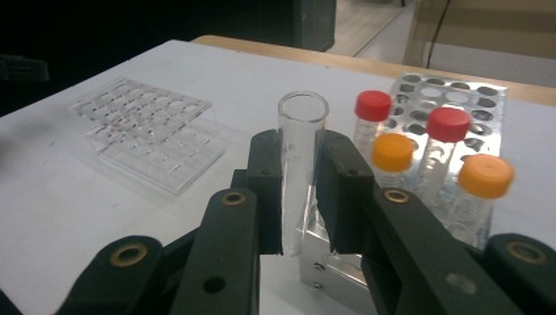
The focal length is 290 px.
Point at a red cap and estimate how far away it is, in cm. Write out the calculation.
Pixel: (373, 106)
Edges: (357, 103), (390, 108)
Span in pixels = √((390 - 357)² + (108 - 103)²) = 33 px
Actual span ≈ 1.9 cm
Distance from the camera = focal length · actual span / span in pixels = 290 · 1.9 / 33 = 16.7 cm
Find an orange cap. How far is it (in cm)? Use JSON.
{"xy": [485, 177], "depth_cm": 12.8}
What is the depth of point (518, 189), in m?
0.28
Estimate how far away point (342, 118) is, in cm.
38.9
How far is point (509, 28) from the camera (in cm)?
120.7
